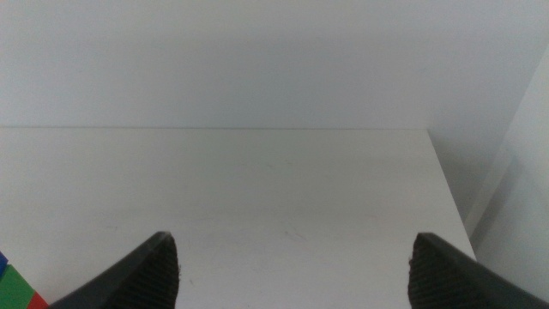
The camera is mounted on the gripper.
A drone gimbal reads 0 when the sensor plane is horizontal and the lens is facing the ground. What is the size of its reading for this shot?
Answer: 48°.
